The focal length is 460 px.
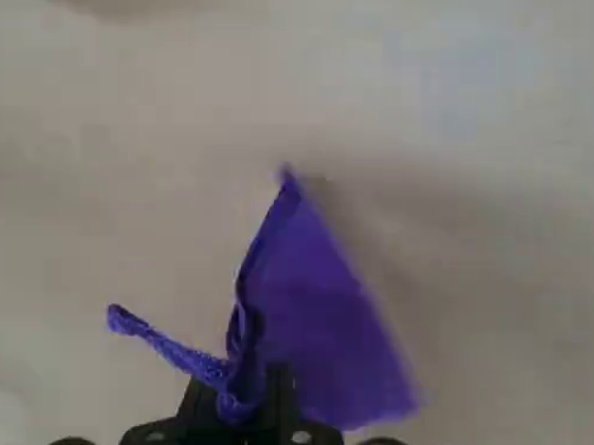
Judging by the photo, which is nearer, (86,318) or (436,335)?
(436,335)

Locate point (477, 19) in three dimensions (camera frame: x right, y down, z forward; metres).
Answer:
(0.140, -0.158, 0.368)

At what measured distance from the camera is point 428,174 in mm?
404

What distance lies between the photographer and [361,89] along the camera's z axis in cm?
40.0

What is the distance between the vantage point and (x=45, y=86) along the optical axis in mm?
471

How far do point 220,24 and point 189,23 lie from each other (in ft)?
0.100

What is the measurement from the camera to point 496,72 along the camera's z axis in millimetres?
374

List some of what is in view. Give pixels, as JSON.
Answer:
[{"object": "deep purple towel", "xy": [315, 313]}]

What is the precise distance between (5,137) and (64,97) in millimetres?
98

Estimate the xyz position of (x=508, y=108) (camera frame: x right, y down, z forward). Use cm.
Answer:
(16.9, -9.2, 37.8)

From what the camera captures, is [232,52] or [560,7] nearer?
[560,7]

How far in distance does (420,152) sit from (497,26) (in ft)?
0.360

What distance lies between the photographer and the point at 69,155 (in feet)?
1.592

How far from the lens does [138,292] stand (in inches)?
19.96

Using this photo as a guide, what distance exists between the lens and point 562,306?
1.331 ft

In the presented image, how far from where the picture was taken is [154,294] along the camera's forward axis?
50.3cm

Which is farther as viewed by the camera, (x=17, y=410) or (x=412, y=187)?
(x=17, y=410)

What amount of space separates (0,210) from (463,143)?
514 mm
